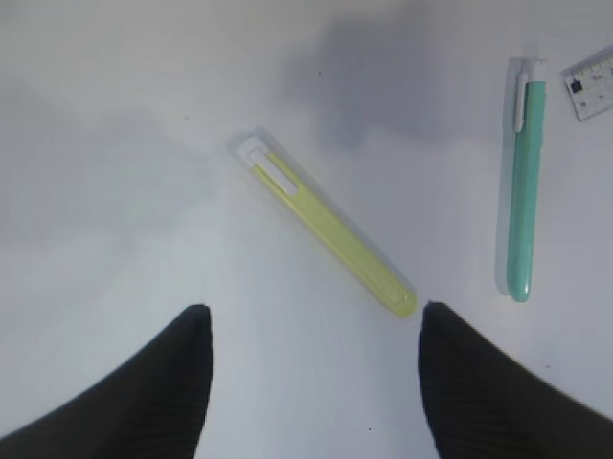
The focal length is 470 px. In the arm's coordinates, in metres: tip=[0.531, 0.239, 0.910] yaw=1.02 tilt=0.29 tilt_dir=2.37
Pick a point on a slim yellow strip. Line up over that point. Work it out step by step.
Slim yellow strip: at (326, 229)
Where the gripper would land: (296, 251)
Offset right in the picture ≈ 0.015 m
Offset up in the picture ≈ 0.012 m
Picture right, in the arm's axes = (cos(yaw), sin(yaw)) = (cos(1.02), sin(1.02)) = (0.523, 0.852)
Picture up, in the arm's axes = (-sin(yaw), cos(yaw)) = (-0.852, 0.523)
Move = offset right * picture right + offset up * picture up = 0.015 * (0.523, 0.852) + 0.012 * (-0.852, 0.523) = (-0.002, 0.019) m
New position = tip + move = (0.531, 0.239) + (-0.002, 0.019) = (0.529, 0.258) m
Length of the move = sqrt((-0.002)^2 + 0.019^2) = 0.019 m
Lined up before moving (within 0.02 m)? 0.019 < 0.02, so yes
